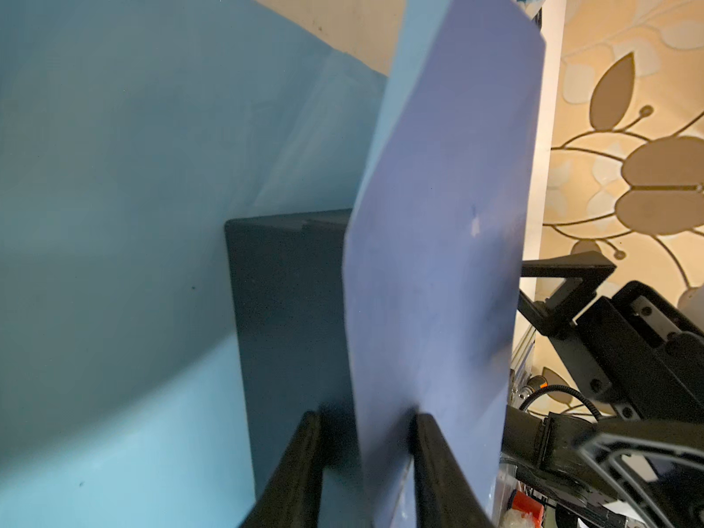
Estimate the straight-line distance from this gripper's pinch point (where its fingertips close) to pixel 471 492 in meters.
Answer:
0.038

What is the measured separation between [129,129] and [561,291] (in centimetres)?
25.0

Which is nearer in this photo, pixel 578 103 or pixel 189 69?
pixel 189 69

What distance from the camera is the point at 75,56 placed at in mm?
78

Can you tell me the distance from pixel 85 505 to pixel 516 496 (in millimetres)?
867

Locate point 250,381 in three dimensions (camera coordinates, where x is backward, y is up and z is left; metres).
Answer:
(-0.117, -0.043, 0.039)

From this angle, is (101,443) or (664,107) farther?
(664,107)

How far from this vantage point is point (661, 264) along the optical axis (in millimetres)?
491

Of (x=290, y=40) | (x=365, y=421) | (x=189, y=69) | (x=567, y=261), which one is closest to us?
(x=365, y=421)

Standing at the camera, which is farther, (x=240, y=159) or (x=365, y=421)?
(x=240, y=159)

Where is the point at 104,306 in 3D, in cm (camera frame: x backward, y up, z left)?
(-9.0, -1.2, 7.1)

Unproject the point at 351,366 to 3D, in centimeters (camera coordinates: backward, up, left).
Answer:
(-7.2, -2.3, 0.0)

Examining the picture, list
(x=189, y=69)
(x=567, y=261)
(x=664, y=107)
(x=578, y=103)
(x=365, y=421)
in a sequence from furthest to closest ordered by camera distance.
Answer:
(x=578, y=103), (x=664, y=107), (x=567, y=261), (x=189, y=69), (x=365, y=421)

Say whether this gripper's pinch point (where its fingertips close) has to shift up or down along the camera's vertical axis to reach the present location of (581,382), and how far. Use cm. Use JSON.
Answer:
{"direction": "down", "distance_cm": 2.3}

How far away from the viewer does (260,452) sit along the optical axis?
0.407ft

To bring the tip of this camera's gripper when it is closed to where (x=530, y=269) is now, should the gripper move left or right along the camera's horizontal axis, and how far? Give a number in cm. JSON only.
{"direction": "right", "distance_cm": 11.1}

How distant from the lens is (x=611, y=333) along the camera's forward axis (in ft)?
0.596

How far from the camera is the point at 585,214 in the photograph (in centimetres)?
54.8

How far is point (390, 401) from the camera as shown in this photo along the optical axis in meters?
0.081

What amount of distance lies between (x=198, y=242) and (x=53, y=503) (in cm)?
7.9

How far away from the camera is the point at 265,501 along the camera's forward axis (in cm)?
6.2

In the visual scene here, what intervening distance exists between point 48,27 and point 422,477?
137 mm

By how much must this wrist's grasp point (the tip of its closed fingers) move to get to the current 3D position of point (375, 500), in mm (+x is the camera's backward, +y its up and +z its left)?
(13, -10, -1)

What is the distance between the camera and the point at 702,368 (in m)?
0.135

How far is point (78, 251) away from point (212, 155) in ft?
0.150

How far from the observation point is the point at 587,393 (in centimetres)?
18.0
